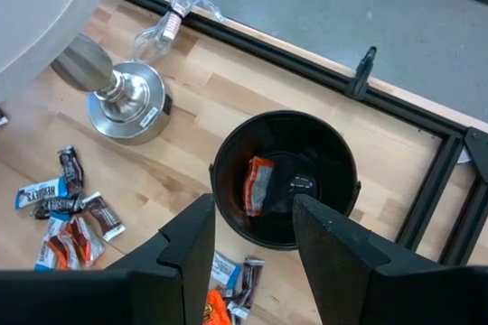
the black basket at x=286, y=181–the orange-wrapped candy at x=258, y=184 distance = 4.2 cm
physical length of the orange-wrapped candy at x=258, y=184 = 8.0 cm
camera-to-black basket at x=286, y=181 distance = 41.5 cm
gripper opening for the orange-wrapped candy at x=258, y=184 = 3.2 cm
